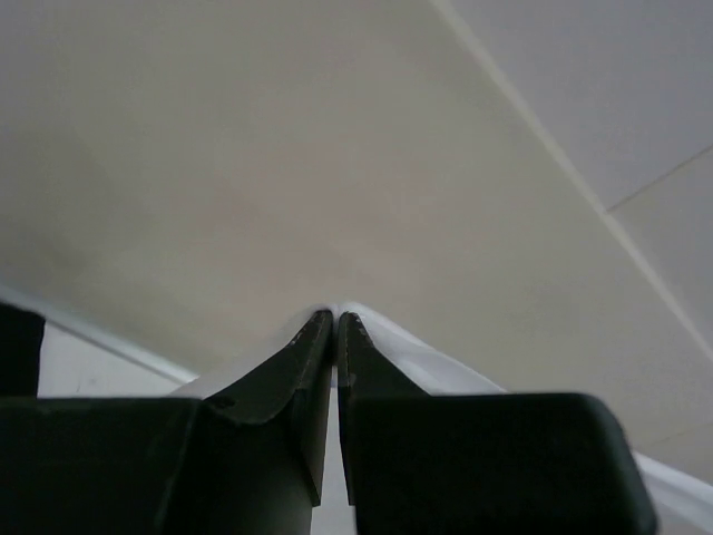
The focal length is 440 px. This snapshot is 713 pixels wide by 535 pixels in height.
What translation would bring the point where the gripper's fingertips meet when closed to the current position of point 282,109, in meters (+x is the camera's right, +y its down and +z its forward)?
(-0.054, -0.164, 0.240)

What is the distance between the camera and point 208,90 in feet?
1.240

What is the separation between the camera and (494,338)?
596 millimetres

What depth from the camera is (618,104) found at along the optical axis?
39.6 centimetres

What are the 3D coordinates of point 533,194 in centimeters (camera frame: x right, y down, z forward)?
(19.2, -8.2, 44.9)

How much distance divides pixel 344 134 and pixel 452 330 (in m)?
0.310

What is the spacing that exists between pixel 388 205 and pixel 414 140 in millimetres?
74

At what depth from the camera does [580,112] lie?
40.1 centimetres

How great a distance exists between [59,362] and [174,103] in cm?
35.1

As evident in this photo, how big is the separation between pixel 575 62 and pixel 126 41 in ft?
1.247

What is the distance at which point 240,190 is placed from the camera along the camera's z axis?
44.3cm

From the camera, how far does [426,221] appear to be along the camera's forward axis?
469mm

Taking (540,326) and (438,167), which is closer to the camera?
(438,167)

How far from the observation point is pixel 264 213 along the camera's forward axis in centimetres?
46.1

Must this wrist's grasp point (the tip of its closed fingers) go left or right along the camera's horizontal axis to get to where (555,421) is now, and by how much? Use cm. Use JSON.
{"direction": "right", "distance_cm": 2.0}

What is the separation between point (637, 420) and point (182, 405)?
2.973 feet

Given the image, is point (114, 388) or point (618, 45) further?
point (114, 388)

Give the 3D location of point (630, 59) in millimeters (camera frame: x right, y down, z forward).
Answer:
(244, -185, 372)

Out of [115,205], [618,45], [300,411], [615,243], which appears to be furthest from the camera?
[615,243]

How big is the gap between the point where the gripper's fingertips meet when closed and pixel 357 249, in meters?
0.347

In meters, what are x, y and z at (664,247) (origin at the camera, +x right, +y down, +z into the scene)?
(0.367, -0.030, 0.498)

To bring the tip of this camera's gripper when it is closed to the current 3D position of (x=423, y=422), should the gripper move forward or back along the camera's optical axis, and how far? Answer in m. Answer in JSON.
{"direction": "back", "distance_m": 0.117}

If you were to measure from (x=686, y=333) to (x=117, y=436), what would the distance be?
0.743 metres

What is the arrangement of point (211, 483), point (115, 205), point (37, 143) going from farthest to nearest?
1. point (115, 205)
2. point (37, 143)
3. point (211, 483)

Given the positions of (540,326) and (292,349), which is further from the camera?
(540,326)

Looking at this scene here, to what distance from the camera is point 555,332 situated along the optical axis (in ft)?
1.933

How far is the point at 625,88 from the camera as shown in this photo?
1.269 ft
